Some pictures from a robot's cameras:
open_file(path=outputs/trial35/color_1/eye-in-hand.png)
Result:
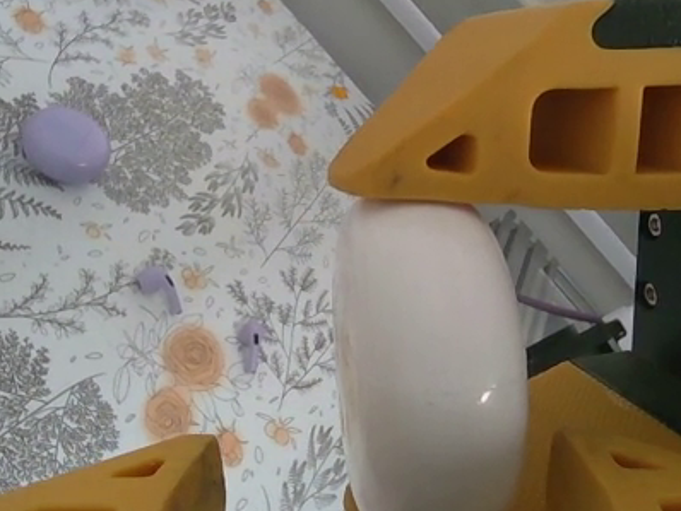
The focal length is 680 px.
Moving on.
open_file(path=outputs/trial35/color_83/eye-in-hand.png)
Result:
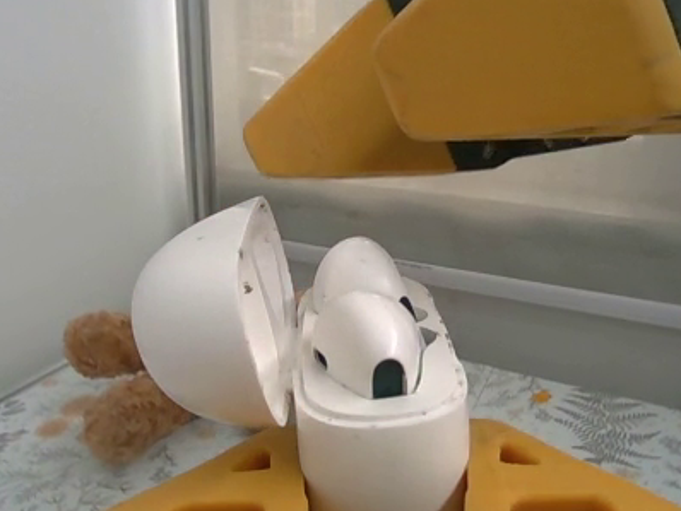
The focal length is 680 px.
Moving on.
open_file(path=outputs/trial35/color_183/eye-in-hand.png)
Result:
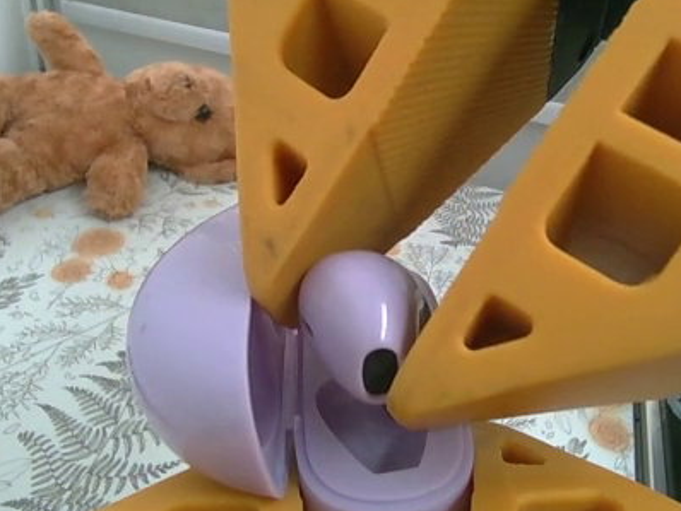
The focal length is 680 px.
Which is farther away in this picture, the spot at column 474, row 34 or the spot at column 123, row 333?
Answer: spot at column 123, row 333
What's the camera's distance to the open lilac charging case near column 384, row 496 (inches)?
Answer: 2.8
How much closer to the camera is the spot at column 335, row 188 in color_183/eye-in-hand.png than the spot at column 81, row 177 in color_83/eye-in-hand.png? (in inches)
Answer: 28.9
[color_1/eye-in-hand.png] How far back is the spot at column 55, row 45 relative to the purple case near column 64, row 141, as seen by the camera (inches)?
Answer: 2.3
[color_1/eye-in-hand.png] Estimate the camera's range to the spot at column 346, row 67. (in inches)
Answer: 32.1
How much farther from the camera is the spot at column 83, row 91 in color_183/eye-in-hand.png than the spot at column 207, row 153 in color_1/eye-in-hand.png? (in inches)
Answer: 4.2
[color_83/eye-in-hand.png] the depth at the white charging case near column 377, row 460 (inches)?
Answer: 2.9
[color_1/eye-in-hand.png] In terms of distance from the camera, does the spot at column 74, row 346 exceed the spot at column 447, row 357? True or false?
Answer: True.
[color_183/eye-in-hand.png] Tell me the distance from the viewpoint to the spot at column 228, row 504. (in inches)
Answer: 2.9
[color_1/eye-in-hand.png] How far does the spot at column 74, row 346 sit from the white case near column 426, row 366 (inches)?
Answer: 12.6
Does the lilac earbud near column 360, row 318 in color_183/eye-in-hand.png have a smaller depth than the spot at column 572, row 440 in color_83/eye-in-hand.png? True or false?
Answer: True.
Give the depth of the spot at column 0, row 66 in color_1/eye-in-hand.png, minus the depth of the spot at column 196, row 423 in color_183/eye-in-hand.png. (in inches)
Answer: 13.5
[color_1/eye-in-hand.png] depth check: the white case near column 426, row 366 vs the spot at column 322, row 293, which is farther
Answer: spot at column 322, row 293
